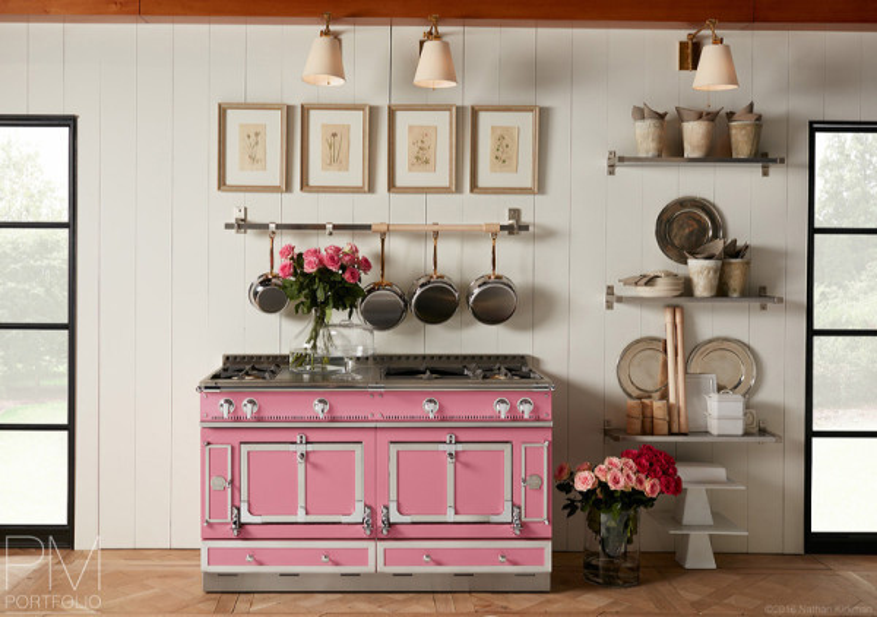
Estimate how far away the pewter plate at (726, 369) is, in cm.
432.4
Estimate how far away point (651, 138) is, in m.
4.137
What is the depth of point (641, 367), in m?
4.316
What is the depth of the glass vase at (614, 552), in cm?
384.0
